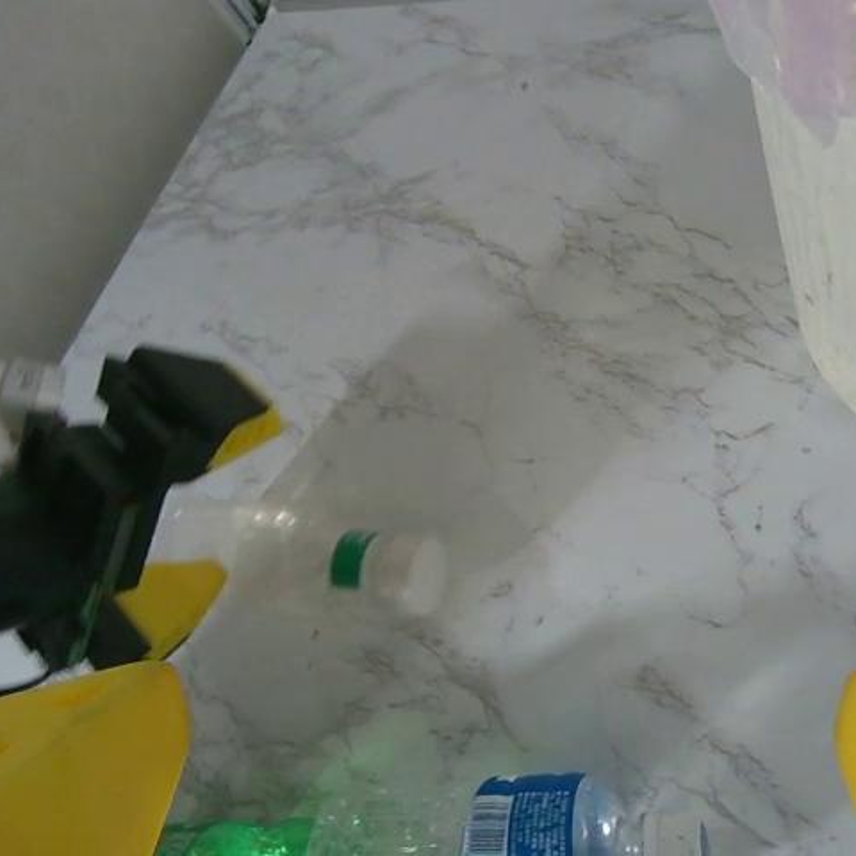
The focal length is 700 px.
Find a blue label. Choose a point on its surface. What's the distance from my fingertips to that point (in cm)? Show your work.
Where the fingertips would meet: pixel (512, 704), depth ≈ 9.3 cm
Blue label: pixel (518, 815), depth ≈ 26.9 cm
Forward = object depth − fingertip depth = 26.9 − 9.3 = 17.6 cm
Right of the fingertips ≈ 0.3 cm
Down from the fingertips ≈ 11.1 cm
Distance = √(forward² + right² + down²) = √(17.6² + 0.3² + 11.1²) = 20.8 cm
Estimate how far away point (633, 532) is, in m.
0.352
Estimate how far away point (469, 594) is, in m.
0.373
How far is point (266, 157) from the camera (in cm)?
59.1
